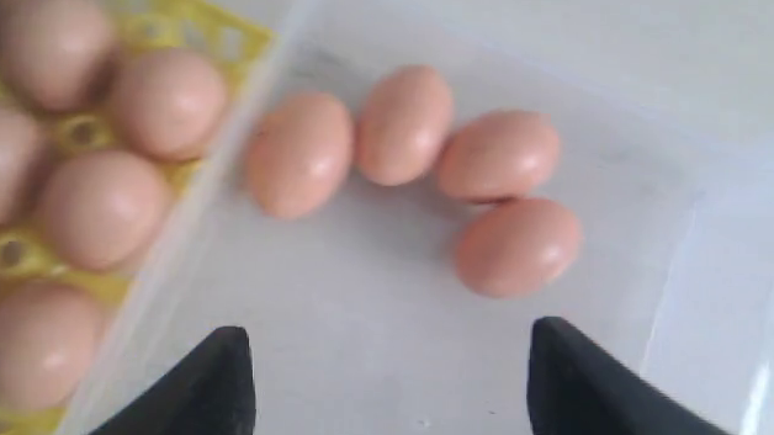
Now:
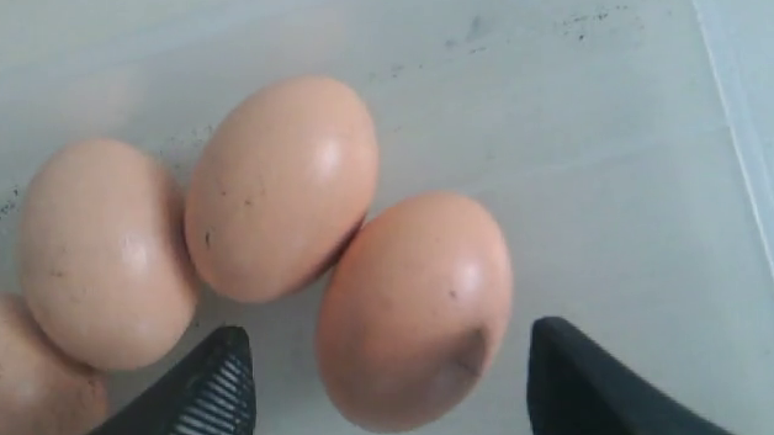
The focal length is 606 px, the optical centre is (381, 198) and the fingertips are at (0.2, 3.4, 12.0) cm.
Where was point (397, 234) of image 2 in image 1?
[540, 210]
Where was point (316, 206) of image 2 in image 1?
[507, 176]
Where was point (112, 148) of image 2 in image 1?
[440, 84]
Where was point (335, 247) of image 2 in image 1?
[499, 197]
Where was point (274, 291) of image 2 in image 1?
[460, 196]
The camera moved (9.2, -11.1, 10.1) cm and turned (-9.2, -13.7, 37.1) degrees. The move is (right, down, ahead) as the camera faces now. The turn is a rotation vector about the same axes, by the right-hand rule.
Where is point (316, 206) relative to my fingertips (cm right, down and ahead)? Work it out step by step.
Same point in image 1: (507, 176)
Lens distortion: small
Corrected for the turn = (507, 176) rotated by (9.2, 13.7, -37.1) degrees = (588, -51)
Shift in x = 588 - 316 = 272 px
Pixels from centre = 588 - 381 = 207 px
Depth = (focal length * move right - pixels from centre * move ahead) / shift = (606 * 9.2 - 207 * 10.1) / 272 = (5575.2 - 2090.7) / 272 = 3484.5 / 272 = 12.8 cm
Right of the camera = (x - centre x) * depth / focal length = (316 - 381) * 12.8 / 606 = -1.4 cm
Down from the camera = (y - centre y) * depth / focal length = (206 - 198) * 12.8 / 606 = 0.2 cm
Offset = (right, down, depth) - fingertips = (-1.4, 0.2, 12.8) - (0.2, 3.4, 12.0) = (-1.6, -3.2, 0.8) cm
Is that point where the fingertips would close? no
